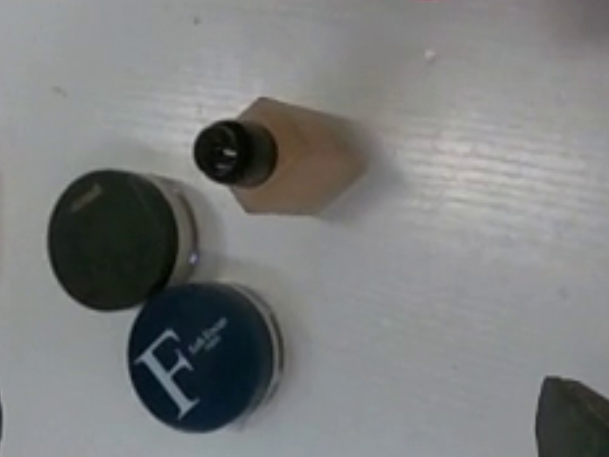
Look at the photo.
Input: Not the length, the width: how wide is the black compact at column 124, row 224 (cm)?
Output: 6.6 cm.
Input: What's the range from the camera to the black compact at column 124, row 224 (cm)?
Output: 44.1 cm.
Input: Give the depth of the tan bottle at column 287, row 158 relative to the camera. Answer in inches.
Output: 14.5 in.
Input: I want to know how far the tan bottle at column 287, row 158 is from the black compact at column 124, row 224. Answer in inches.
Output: 4.1 in.
